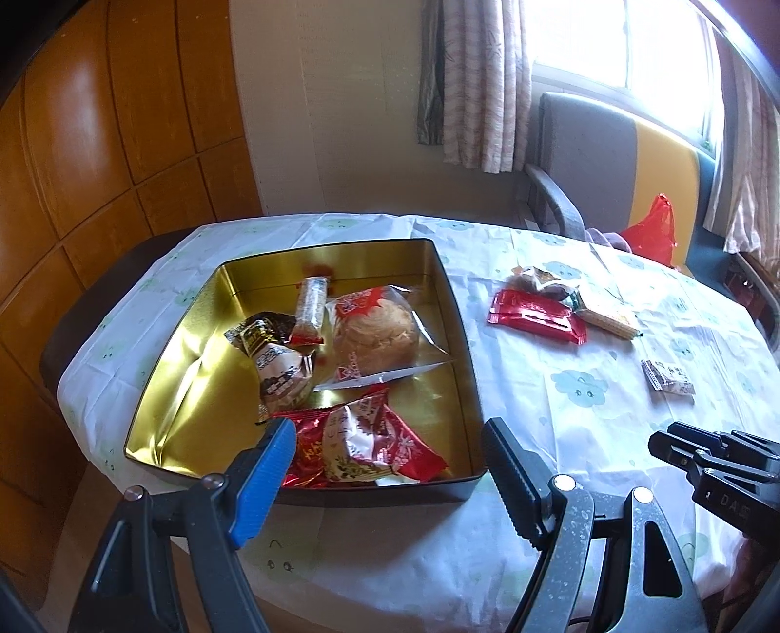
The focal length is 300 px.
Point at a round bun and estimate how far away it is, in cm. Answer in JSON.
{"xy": [383, 339], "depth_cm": 24.2}
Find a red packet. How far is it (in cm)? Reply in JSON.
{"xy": [521, 310], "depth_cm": 30.6}
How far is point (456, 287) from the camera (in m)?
0.356
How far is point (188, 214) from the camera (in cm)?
108.0
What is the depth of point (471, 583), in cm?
14.1
